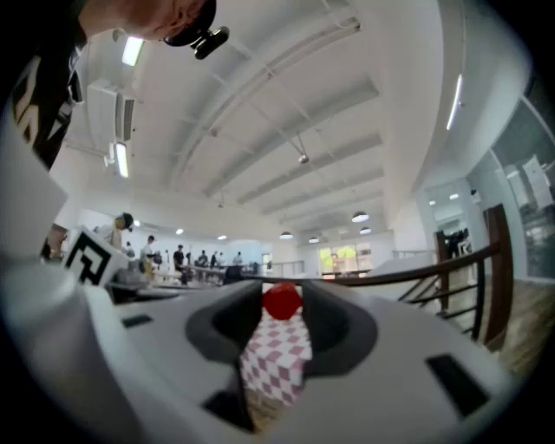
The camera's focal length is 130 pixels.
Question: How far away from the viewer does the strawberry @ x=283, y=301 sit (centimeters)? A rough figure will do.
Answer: Around 10 cm.

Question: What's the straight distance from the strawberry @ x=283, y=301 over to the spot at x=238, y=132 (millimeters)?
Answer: Around 3152 mm.

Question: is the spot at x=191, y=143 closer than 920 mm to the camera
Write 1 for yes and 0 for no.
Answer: 0

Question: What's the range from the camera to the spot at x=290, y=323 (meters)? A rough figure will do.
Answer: Around 0.79 m.

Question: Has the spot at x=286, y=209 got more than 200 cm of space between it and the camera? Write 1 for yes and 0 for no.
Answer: 1

